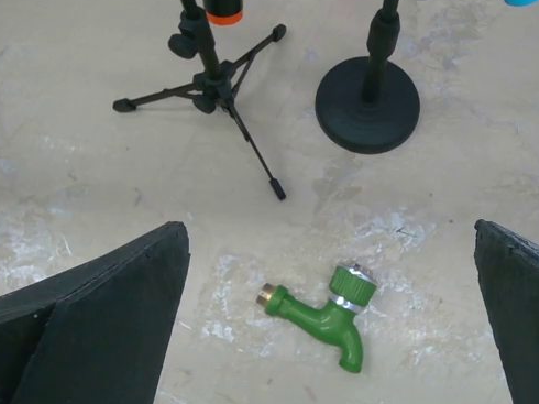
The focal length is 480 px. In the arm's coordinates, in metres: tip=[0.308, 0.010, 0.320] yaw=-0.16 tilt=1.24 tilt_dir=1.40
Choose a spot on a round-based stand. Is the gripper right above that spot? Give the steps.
Round-based stand: pixel (369, 128)
Going straight down, the gripper lands at: (323, 318)
Offset right in the picture ≈ 0.045 m
Offset up in the picture ≈ 0.182 m
Picture right, in the arm's axes = (cos(yaw), sin(yaw)) = (cos(-0.16), sin(-0.16)) = (0.987, -0.159)
Picture up, in the arm's axes = (-sin(yaw), cos(yaw)) = (0.159, 0.987)
Move = offset right · picture right + offset up · picture up = 0.045 · (0.987, -0.159) + 0.182 · (0.159, 0.987) = (0.073, 0.172) m
New position = tip + move = (0.308, 0.010) + (0.073, 0.172) = (0.381, 0.182) m
Distance to move = √(0.073² + 0.172²) = 0.187 m
Lined up (within 0.02 m)? 0.187 ≥ 0.02, so no
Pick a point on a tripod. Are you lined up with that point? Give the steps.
Tripod: pixel (210, 91)
Going straight down, the gripper lands at: (323, 318)
Offset right in the picture ≈ -0.106 m
Offset up in the picture ≈ 0.194 m
Picture right, in the arm's axes = (cos(yaw), sin(yaw)) = (cos(-0.16), sin(-0.16)) = (0.987, -0.159)
Picture up, in the arm's axes = (-sin(yaw), cos(yaw)) = (0.159, 0.987)
Move = offset right · picture right + offset up · picture up = -0.106 · (0.987, -0.159) + 0.194 · (0.159, 0.987) = (-0.074, 0.208) m
New position = tip + move = (0.308, 0.010) + (-0.074, 0.208) = (0.234, 0.218) m
Distance to move = √((-0.074)² + 0.208²) = 0.221 m
Lined up (within 0.02 m)? 0.221 ≥ 0.02, so no
